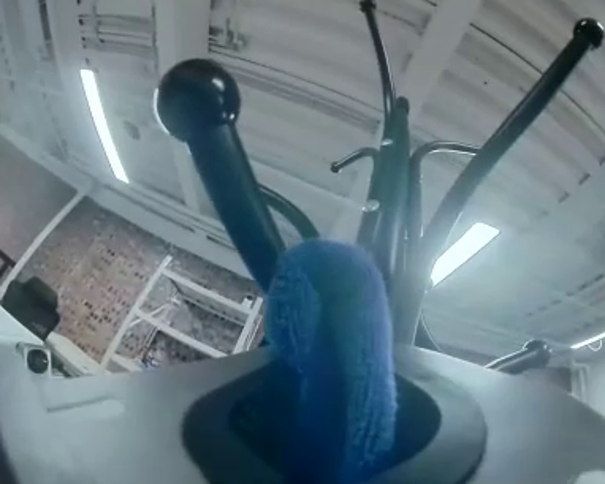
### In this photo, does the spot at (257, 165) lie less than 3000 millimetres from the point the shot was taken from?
Yes.

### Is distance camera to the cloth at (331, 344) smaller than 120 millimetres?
Yes.

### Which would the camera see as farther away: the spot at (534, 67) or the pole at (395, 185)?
The spot at (534, 67).

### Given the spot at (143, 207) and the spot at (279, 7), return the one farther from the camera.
The spot at (143, 207).

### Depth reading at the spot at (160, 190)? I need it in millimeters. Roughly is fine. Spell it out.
Three thousand one hundred thirty-two millimetres.

